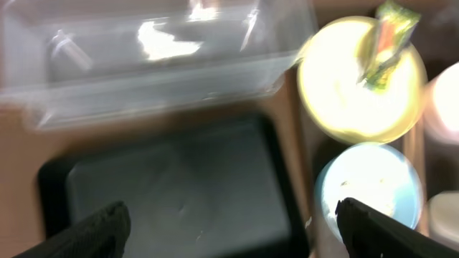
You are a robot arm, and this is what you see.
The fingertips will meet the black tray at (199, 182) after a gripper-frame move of 39 millimetres left, 117 millimetres down and 164 millimetres forward.
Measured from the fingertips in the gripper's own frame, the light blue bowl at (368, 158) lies 176 millimetres right, 90 millimetres down and 179 millimetres forward.
